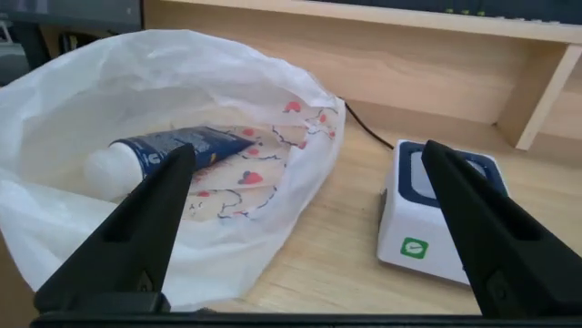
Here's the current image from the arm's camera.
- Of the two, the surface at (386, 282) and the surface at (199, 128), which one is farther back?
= surface at (199, 128)
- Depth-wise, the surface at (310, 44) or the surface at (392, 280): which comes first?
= surface at (392, 280)
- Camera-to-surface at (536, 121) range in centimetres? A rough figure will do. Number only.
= 45
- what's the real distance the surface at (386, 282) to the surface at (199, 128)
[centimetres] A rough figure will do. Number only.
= 30
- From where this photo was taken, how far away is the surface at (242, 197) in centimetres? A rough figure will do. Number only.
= 31
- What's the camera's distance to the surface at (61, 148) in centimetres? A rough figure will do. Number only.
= 27
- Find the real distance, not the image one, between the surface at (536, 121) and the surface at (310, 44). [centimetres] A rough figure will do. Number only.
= 41
